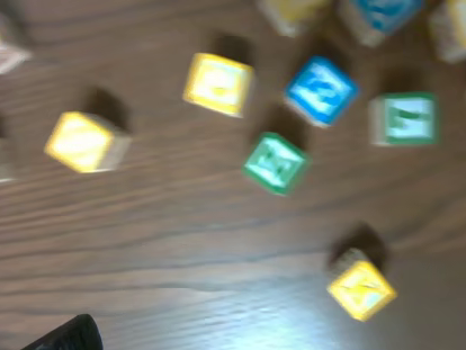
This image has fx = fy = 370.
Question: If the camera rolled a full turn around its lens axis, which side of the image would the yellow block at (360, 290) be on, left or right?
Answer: right

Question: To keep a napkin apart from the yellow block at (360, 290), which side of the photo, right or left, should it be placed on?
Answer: left

